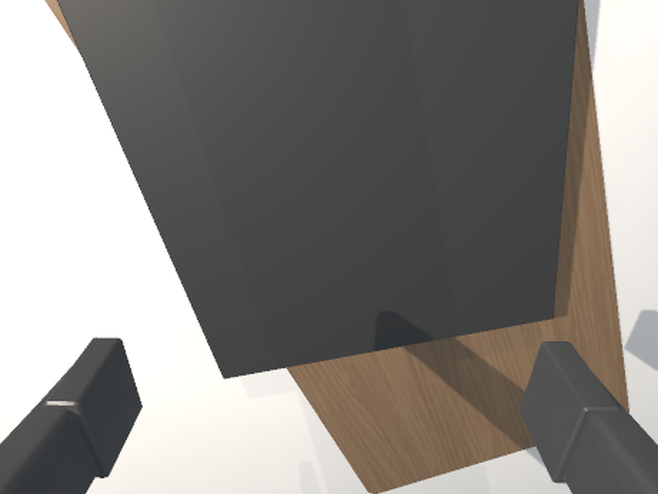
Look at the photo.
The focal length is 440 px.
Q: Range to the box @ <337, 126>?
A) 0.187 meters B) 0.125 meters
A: A
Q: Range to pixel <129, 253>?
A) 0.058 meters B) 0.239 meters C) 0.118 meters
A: B
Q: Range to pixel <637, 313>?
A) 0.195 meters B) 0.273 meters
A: B
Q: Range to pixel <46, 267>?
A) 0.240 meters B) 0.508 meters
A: A
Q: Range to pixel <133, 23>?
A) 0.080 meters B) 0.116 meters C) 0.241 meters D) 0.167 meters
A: D
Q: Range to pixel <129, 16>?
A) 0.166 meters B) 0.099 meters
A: A
